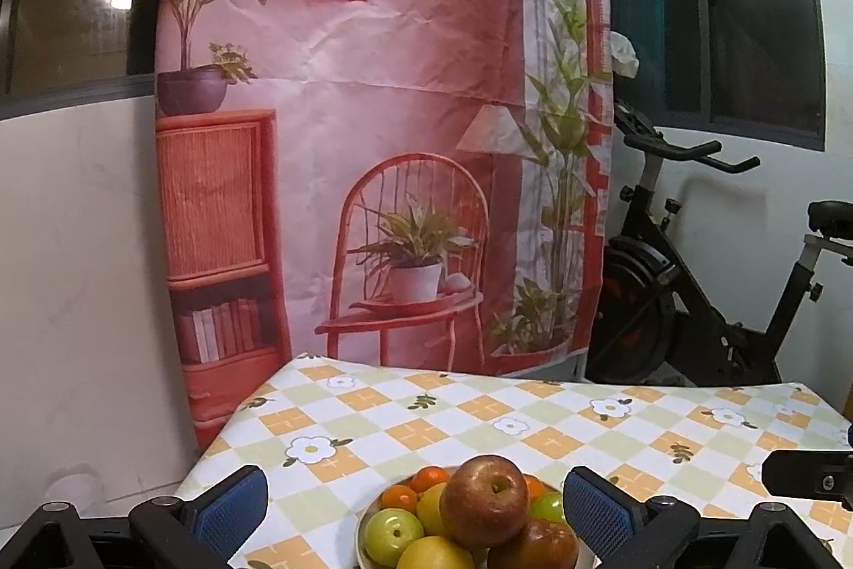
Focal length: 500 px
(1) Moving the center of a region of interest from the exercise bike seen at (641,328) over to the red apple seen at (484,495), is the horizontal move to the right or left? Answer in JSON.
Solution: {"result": "left"}
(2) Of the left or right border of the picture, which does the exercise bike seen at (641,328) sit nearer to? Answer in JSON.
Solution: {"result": "right"}
